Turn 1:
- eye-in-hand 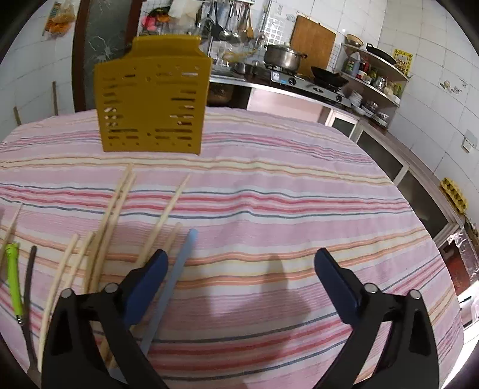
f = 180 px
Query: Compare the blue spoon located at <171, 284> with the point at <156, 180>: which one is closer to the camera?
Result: The blue spoon located at <171, 284>
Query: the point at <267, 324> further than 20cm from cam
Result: No
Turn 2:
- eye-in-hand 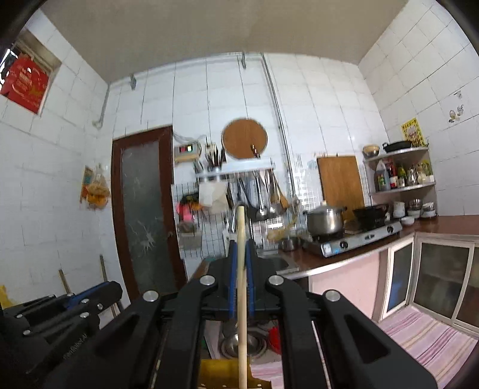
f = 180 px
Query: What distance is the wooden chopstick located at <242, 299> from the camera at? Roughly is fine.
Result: 10cm
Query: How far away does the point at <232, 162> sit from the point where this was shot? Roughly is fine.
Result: 141cm
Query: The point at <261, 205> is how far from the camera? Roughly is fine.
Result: 133cm
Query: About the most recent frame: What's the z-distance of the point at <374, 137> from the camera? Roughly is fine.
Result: 152cm
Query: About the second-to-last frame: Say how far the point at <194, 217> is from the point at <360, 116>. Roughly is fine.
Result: 162cm
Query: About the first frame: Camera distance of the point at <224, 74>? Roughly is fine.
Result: 95cm
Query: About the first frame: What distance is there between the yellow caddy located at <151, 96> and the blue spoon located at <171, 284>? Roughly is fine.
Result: 20cm
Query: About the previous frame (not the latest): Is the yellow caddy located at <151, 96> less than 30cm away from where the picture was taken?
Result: Yes
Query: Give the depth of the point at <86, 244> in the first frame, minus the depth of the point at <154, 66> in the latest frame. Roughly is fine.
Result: -137cm
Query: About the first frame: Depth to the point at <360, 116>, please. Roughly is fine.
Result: 119cm
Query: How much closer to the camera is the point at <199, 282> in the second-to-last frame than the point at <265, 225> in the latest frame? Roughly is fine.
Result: 124cm
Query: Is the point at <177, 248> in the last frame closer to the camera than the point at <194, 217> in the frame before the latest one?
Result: No
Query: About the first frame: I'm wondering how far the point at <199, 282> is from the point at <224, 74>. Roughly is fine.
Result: 117cm
